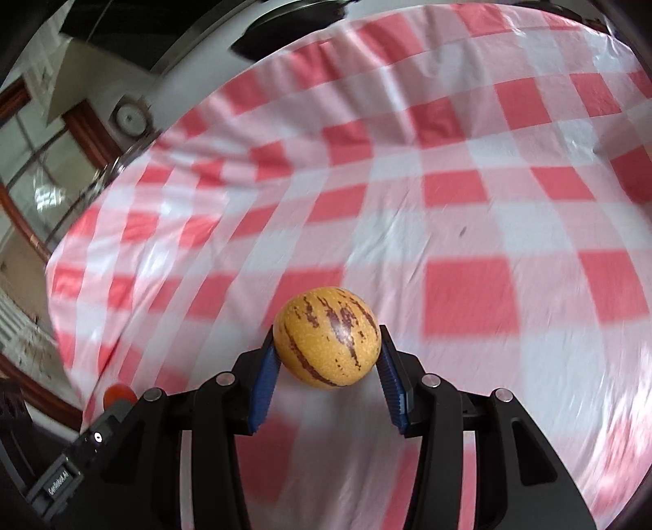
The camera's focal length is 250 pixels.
what is distance of point (284, 157) to the camera -> I'd say 31.3 cm.
For point (329, 144) and point (214, 213), whose distance to the camera is larger? -> Point (214, 213) is deeper.
point (523, 390) or point (266, 65) nearer to camera -> Point (523, 390) is nearer the lens.
How far from point (505, 256) is point (329, 144)? -> Just about 24.9 cm.
What's the distance to point (505, 256) from the camera position? -> Roughly 13.0 cm from the viewpoint.
What's the depth of point (290, 283) in this frame? -> 19.6 cm, roughly.
